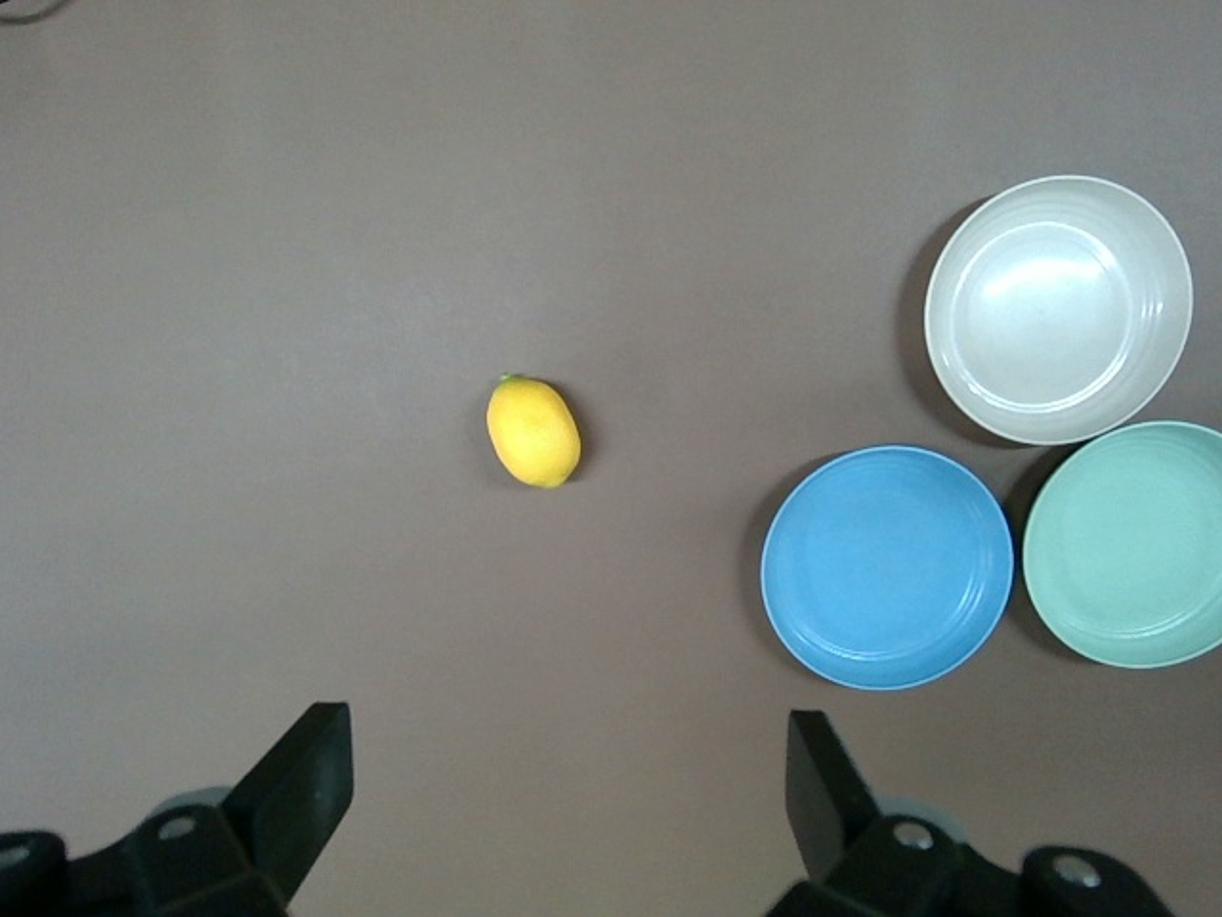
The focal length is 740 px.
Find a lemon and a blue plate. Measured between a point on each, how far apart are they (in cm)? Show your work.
Lemon: at (537, 440), depth ~ 54.1 cm
Blue plate: at (888, 549), depth ~ 59.5 cm
Offset across the image ~ 29.0 cm
Depth offset = 59.5 - 54.1 = 5.4 cm
Total distance = sqrt(offset across the image**2 + depth offset**2) = sqrt(29.0**2 + 5.4**2) = 29.5 cm
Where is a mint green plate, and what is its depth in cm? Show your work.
Position in the image: (1121, 545)
Edge pixels: (1122, 428), (1122, 665)
Span in the image = 665 - 428 = 237 px
Physical span ~ 19.0 cm
Distance from the camera = focal length * physical span / span in the image = 740 * 19.0 / 237 = 59.3 cm
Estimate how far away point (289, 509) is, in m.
0.613
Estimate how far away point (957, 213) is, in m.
0.564
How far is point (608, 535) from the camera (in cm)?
60.8
